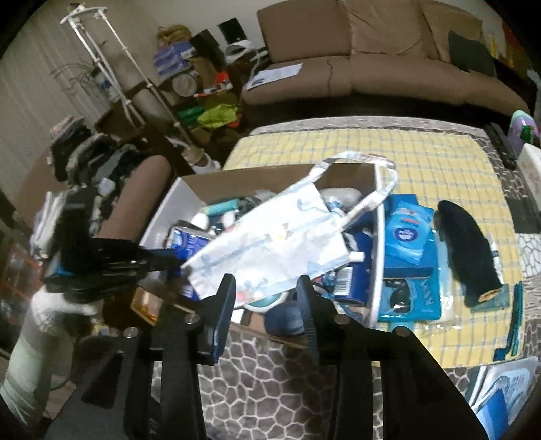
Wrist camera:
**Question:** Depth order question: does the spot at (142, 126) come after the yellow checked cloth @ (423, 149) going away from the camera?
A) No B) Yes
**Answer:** B

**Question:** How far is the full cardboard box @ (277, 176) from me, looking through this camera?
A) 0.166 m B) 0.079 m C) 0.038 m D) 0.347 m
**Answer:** D

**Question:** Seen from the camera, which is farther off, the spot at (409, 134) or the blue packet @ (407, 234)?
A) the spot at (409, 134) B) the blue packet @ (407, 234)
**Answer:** A

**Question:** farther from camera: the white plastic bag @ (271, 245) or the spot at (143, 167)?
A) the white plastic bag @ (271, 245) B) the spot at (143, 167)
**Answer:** B

